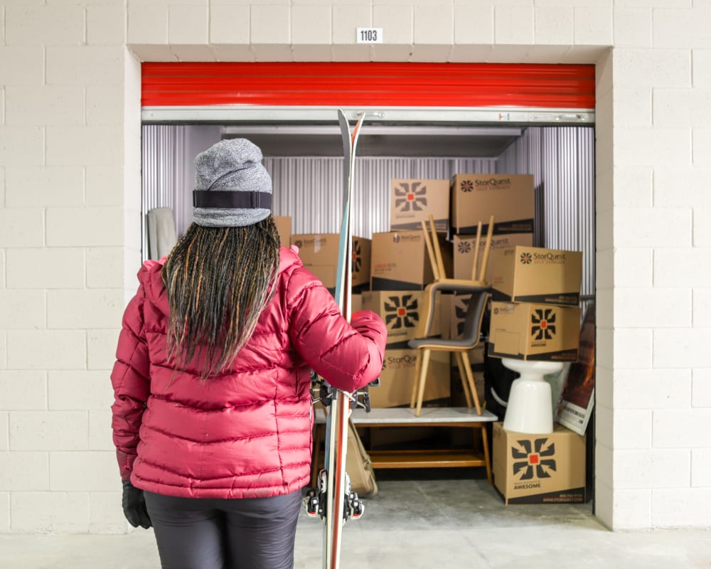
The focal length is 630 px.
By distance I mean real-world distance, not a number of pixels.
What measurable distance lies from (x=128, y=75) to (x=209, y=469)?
2.40 m

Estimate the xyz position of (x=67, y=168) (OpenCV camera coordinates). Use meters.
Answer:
(-1.38, -0.56, 3.01)

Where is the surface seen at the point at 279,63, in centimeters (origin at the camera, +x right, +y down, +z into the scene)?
(-38, -112, 318)

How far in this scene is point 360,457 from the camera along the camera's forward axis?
356 centimetres

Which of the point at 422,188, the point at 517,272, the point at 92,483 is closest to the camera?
the point at 92,483

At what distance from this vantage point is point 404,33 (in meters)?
2.98

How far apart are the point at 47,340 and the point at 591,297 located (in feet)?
10.0

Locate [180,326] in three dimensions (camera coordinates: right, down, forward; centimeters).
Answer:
(-34, 8, 123)

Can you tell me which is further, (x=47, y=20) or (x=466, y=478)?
(x=466, y=478)

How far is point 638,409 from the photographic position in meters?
3.02

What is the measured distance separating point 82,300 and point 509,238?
114 inches

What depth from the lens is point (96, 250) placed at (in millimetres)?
2994

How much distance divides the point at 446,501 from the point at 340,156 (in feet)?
16.2

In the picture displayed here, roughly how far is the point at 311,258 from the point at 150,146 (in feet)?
4.82

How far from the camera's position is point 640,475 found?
3.02 m

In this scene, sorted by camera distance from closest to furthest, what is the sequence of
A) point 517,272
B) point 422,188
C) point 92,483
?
point 92,483 < point 517,272 < point 422,188

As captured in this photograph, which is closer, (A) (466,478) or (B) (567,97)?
(B) (567,97)

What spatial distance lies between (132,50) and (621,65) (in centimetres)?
238

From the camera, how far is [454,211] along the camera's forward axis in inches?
184

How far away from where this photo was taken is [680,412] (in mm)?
3025

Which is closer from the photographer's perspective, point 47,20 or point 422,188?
point 47,20

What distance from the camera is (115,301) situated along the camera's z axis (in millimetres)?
2984

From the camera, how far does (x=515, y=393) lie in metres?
3.60
